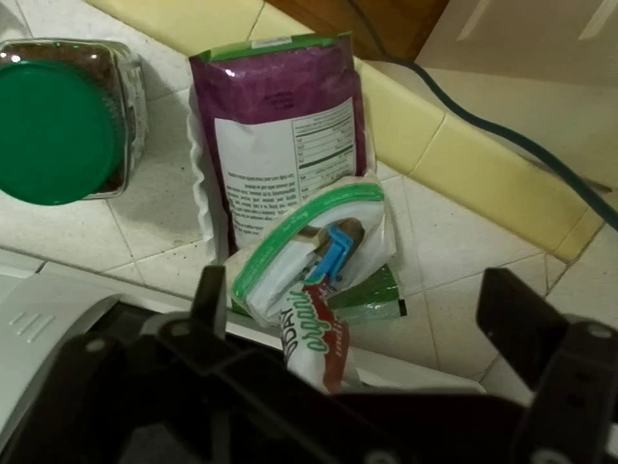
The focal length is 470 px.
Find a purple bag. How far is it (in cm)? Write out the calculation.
Pixel: (279, 84)
Edges: (267, 40), (302, 201)
Size in pixels = sqrt((302 - 267)^2 + (201 - 40)^2) = 165 px
Physical size: about 10.0 cm
Depth = focal length * physical size / size in pixels = 470 * 10.0 / 165 = 28.5 cm
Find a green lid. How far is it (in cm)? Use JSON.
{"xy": [44, 133], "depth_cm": 21.5}
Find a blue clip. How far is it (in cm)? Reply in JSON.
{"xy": [330, 266], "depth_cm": 27.5}
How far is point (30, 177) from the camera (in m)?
0.222
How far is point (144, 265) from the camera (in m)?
0.372
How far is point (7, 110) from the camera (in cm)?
21.0
